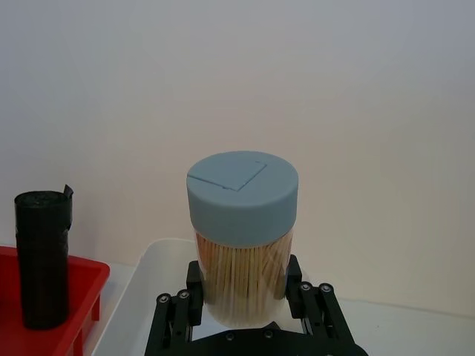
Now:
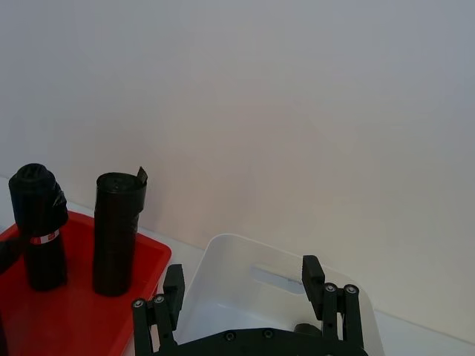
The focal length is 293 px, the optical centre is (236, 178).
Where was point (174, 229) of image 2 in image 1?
[115, 252]
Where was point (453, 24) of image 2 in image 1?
[323, 28]
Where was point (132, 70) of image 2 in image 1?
[49, 94]
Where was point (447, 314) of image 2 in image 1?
[383, 285]
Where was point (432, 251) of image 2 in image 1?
[357, 227]
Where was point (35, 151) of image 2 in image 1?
out of view
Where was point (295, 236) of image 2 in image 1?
hidden
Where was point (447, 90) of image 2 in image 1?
[333, 81]
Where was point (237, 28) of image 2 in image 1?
[146, 45]
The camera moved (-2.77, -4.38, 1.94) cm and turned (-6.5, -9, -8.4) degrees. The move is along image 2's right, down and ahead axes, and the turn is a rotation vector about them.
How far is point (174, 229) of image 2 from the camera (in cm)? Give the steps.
In image 1: (115, 252)
Lens distortion: small
Without the rotation = (115, 252) rotated by (6.5, 9, 8.4) degrees = (161, 201)
Shift in y = 201 - 229 = -28 px
Pixels from centre = 201 - 178 = 23 px
Depth = (focal length * move down - pixels from centre * move ahead) / shift = (293 * (-4.38) - 23 * 1.94) / (-28) = (-1283.34 - 44.62) / (-28) = -1327.96 / (-28) = 47.4 cm
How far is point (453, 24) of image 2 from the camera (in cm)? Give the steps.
In image 1: (323, 28)
Lens distortion: small
Without the rotation = (323, 28) rotated by (6.5, 9, 8.4) degrees = (412, -9)
Shift in x = 412 - 453 = -41 px
Pixels from centre = 412 - 236 = 176 px
Depth = (focal length * move right - pixels from centre * move ahead) / shift = (293 * (-2.77) - 176 * 1.94) / (-41) = (-811.61 - 341.44) / (-41) = -1153.05 / (-41) = 28.1 cm
